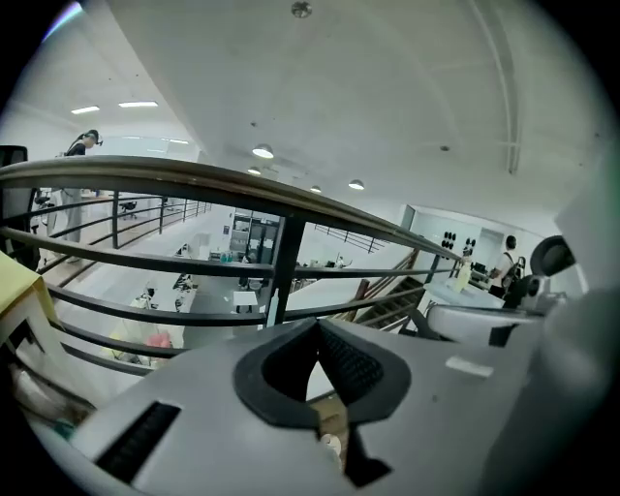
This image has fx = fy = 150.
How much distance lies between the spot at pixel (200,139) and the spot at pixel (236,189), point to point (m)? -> 4.0m.
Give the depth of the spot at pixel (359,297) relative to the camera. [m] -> 3.1m.
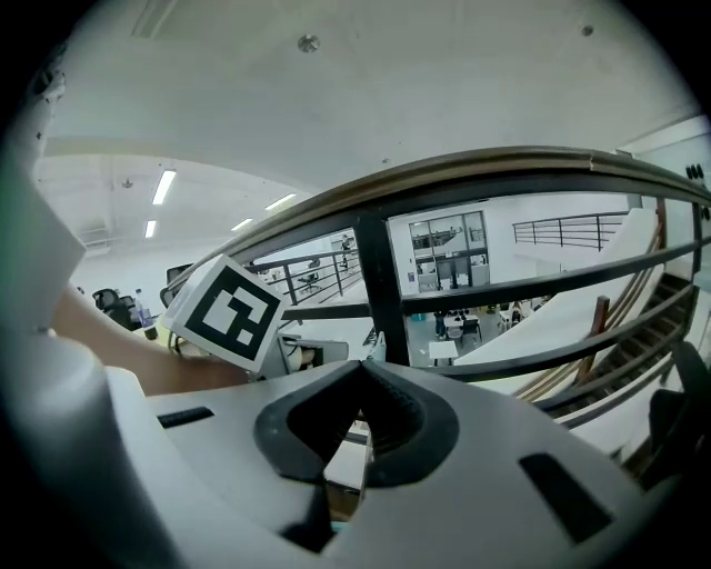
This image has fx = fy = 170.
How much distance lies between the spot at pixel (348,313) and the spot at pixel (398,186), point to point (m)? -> 0.3m.
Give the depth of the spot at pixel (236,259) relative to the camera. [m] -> 0.4m.
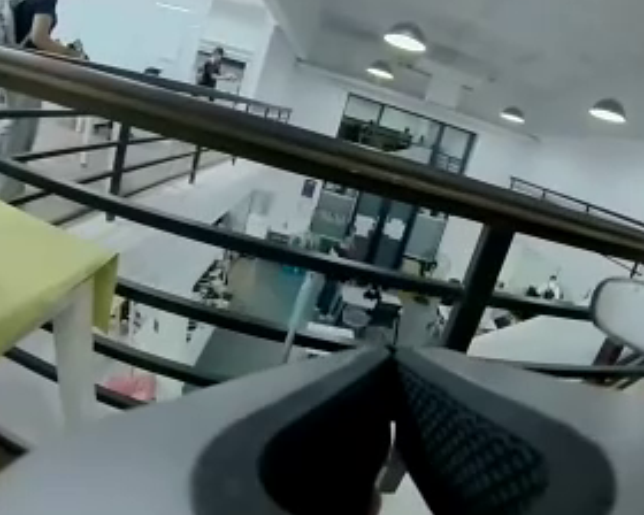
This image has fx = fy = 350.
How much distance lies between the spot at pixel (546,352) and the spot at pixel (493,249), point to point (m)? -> 2.7m.
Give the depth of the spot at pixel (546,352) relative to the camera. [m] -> 2.6m.
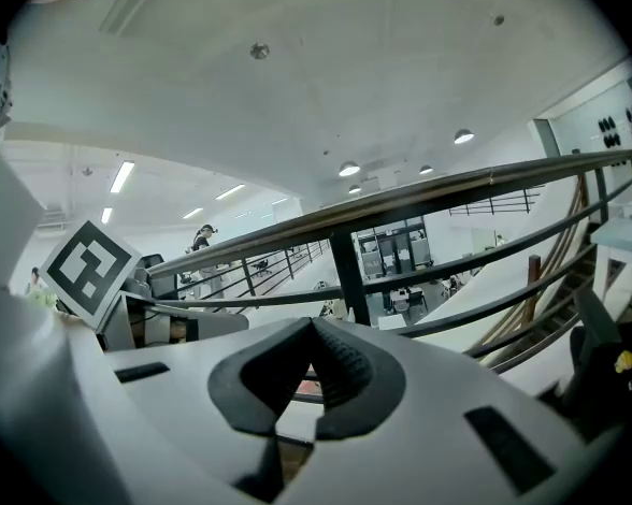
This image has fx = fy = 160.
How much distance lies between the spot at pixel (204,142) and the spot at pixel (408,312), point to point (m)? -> 6.6m.
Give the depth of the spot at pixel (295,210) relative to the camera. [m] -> 5.2m.
